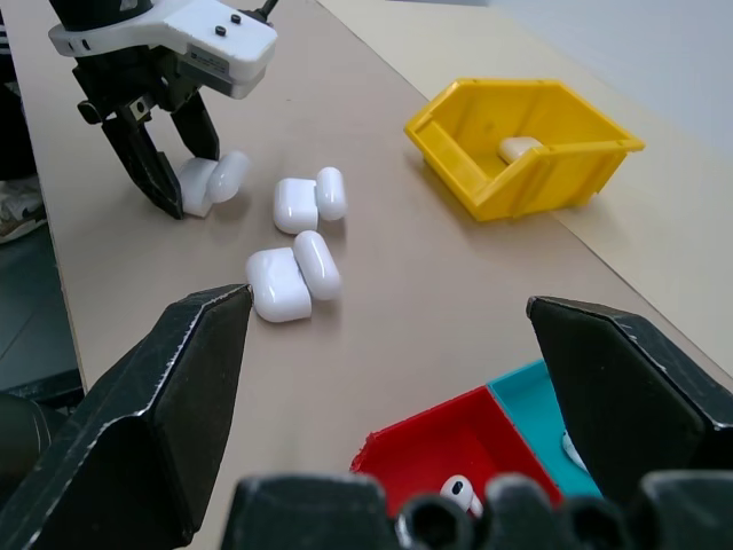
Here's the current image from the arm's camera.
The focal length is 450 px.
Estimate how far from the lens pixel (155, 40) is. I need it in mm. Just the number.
228
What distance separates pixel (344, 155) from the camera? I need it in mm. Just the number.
402
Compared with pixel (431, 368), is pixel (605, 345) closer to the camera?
yes
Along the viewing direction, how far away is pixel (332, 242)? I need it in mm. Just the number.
325
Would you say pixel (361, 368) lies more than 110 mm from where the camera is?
yes
